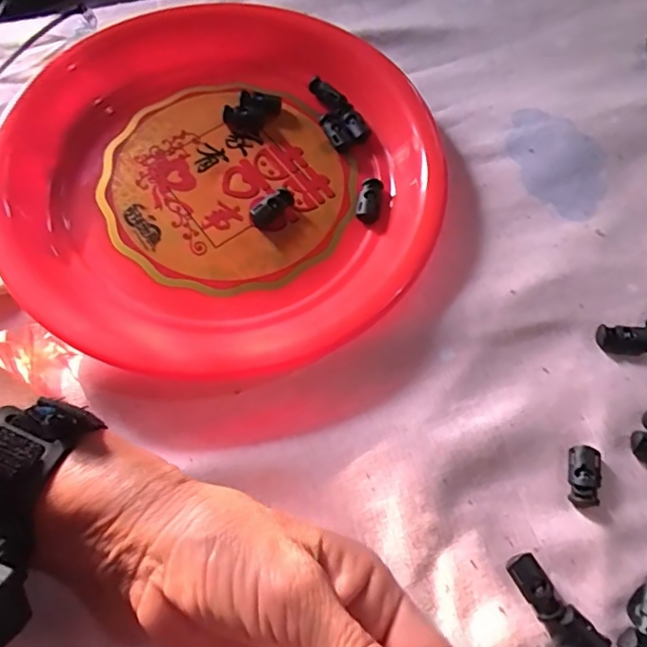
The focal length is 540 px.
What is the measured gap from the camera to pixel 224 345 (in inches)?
11.03

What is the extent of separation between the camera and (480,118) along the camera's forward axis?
0.352m

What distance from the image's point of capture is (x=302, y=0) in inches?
15.97

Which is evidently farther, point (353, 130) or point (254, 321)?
point (353, 130)

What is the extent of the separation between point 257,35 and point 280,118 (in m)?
0.063

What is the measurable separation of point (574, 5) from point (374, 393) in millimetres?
339

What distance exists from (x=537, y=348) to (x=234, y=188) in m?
0.198

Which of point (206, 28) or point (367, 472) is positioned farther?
point (206, 28)

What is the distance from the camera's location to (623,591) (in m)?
0.250

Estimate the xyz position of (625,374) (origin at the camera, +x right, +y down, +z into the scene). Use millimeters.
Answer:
(160, 26, 289)

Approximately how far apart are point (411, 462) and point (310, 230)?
5.67 inches

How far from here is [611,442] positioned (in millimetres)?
275

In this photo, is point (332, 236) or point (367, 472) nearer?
point (367, 472)

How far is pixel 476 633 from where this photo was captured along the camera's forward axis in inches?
9.55

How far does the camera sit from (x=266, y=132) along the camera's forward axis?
34.5 cm

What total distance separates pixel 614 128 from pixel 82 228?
33.8cm

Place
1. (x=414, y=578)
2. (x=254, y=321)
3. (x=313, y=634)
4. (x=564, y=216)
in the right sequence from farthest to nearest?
1. (x=564, y=216)
2. (x=254, y=321)
3. (x=414, y=578)
4. (x=313, y=634)

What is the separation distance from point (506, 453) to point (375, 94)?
23.4 centimetres

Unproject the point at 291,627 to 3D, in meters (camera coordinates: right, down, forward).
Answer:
(-0.011, 0.100, 0.181)

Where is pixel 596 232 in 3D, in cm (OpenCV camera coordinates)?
(16.2, -5.4, 32.0)

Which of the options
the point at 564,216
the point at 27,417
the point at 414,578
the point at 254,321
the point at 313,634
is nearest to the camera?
the point at 313,634

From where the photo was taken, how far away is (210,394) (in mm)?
285

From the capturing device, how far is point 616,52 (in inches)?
14.87
